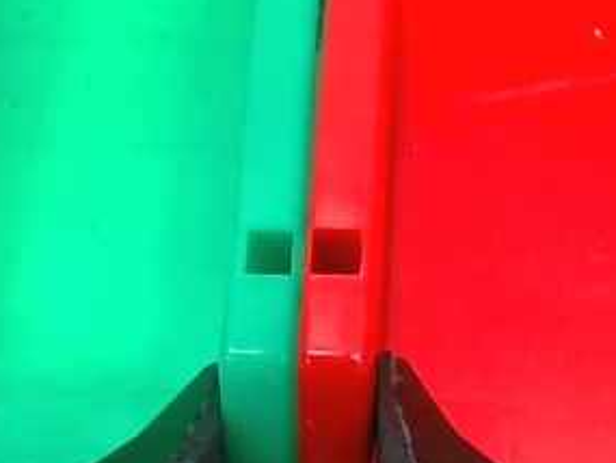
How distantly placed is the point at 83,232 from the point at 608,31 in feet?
0.477

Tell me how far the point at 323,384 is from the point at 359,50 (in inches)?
2.13

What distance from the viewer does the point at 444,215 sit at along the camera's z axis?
20.7cm

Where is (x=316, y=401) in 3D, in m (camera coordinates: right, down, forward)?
(0.001, 0.024, 0.119)

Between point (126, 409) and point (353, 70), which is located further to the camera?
point (126, 409)

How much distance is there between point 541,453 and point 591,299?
0.038m

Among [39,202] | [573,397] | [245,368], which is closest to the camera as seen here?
[245,368]

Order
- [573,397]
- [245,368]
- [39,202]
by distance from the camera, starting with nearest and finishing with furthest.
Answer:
1. [245,368]
2. [573,397]
3. [39,202]

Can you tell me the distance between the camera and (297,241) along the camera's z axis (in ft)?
0.410

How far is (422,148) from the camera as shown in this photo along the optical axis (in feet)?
0.708

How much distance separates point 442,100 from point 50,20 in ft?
0.356

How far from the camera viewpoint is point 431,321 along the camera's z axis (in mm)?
196

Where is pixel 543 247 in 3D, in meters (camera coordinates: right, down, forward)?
(0.056, 0.004, 0.200)

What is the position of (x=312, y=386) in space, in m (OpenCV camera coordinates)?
(0.001, 0.022, 0.118)

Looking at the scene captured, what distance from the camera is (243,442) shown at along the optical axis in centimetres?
12.0

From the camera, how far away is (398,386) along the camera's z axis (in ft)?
0.409

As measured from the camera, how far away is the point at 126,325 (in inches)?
7.86

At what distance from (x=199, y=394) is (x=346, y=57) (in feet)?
0.189

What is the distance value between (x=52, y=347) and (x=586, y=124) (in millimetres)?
141

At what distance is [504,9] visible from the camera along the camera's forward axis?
23.0 centimetres

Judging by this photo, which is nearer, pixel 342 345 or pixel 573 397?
pixel 342 345

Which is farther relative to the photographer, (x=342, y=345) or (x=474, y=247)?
(x=474, y=247)

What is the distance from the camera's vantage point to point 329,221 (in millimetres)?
126
